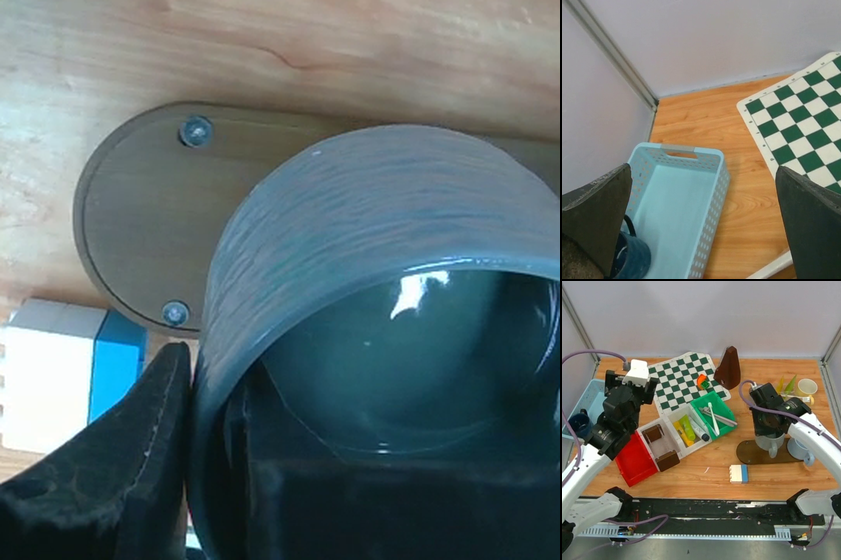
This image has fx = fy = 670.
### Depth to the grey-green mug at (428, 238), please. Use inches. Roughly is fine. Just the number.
4

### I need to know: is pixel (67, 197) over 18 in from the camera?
no

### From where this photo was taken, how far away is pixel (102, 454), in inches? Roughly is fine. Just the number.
3

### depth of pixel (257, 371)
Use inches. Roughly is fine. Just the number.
5

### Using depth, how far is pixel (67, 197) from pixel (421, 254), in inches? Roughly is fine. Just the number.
9

